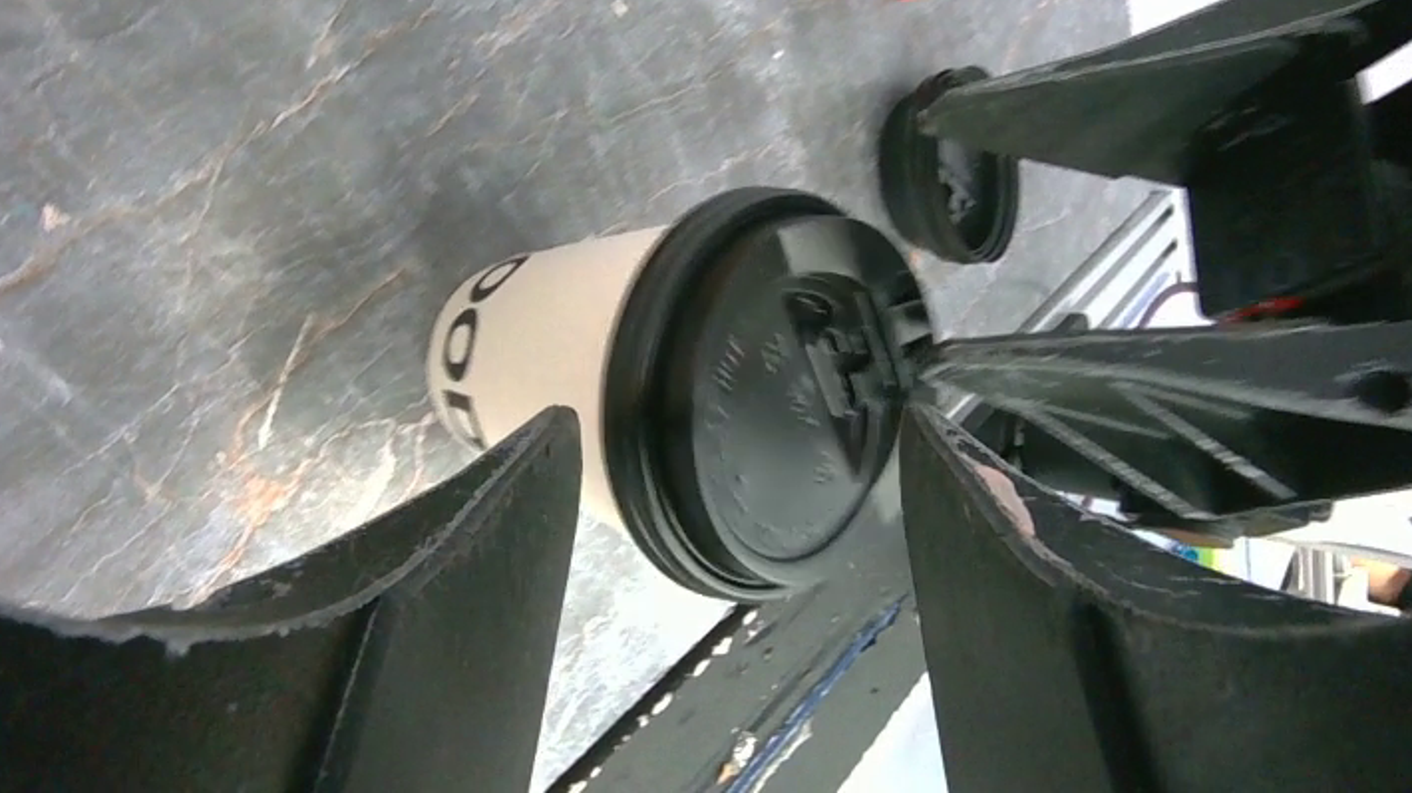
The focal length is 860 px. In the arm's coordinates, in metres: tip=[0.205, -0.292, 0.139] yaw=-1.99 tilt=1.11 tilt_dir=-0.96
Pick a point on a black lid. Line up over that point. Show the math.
Black lid: at (778, 386)
Spot straight below the gripper: (691, 420)
Gap right in the image ~ 0.023 m
Gap up in the image ~ 0.005 m
Image right, in the arm's axes = (cos(yaw), sin(yaw)) = (cos(-1.99), sin(-1.99)) = (-0.407, -0.913)
Image up, in the arm's axes = (-sin(yaw), cos(yaw)) = (0.913, -0.407)
Move = gap right * image right + gap up * image up = 0.023 * (-0.407, -0.913) + 0.005 * (0.913, -0.407) = (-0.005, -0.023) m
Goal = tip + move = (0.205, -0.292) + (-0.005, -0.023) = (0.200, -0.315) m
Distance to move = sqrt((-0.005)**2 + (-0.023)**2) = 0.024 m
Lined up to begin with (within 0.02 m)? 0.024 >= 0.02, so no
